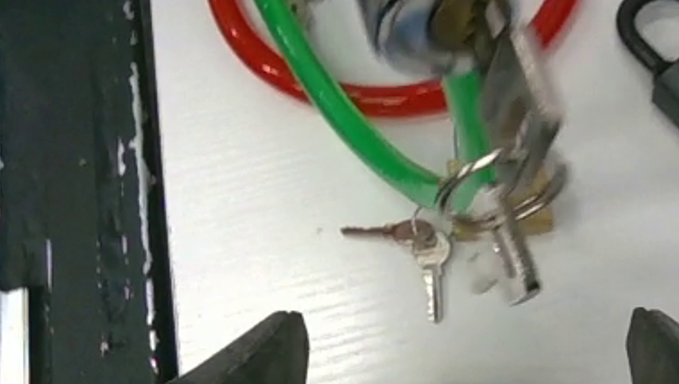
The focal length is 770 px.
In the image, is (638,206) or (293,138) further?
(293,138)

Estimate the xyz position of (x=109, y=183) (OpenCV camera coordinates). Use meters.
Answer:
(-0.089, -0.003, 0.330)

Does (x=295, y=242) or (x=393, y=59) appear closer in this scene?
(x=393, y=59)

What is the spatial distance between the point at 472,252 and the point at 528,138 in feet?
0.647

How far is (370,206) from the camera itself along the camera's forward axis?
30.2cm

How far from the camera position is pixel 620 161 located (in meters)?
0.288

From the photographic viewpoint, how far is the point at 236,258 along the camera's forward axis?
30.5 centimetres

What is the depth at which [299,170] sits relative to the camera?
31.6 centimetres

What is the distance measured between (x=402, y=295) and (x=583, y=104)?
106mm

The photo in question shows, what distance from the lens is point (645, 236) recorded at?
0.896 ft

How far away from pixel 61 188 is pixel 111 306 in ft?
0.186

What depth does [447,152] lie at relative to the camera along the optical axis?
30.5 cm

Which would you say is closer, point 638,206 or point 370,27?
point 370,27

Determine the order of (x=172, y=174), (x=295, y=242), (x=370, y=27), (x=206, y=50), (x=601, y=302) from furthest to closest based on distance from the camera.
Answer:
(x=206, y=50), (x=172, y=174), (x=295, y=242), (x=601, y=302), (x=370, y=27)

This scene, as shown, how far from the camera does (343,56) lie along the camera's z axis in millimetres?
335

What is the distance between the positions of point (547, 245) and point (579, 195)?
2.4 centimetres

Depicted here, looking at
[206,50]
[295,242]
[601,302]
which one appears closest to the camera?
[601,302]

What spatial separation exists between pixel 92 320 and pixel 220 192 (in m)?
0.067

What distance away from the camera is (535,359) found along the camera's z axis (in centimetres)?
26.4

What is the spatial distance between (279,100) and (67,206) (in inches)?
3.67

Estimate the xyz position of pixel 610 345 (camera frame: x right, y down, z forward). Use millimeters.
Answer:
(96, 54, 260)

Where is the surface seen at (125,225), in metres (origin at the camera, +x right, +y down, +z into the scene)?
(-0.081, 0.014, 0.320)

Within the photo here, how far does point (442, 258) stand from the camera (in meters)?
0.285
